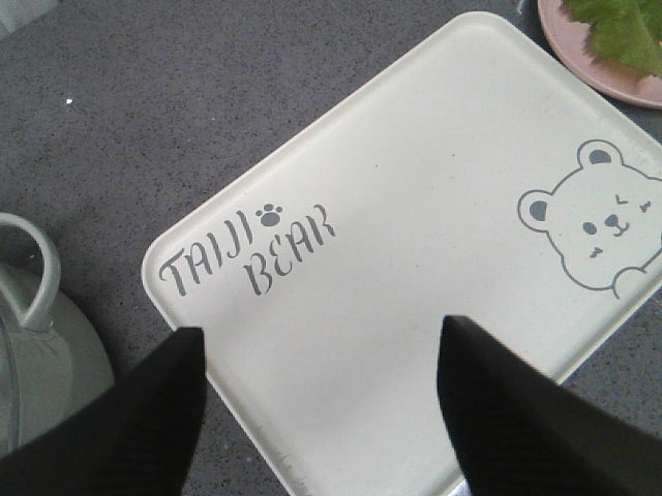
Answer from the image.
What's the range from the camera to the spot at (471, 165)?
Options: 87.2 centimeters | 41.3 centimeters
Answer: 41.3 centimeters
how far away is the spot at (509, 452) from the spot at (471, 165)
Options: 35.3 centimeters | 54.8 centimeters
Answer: 35.3 centimeters
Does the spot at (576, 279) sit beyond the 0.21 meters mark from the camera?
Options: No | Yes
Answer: Yes
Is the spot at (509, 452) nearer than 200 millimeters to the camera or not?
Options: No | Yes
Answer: Yes
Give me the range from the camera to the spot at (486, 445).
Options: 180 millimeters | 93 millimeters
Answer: 93 millimeters
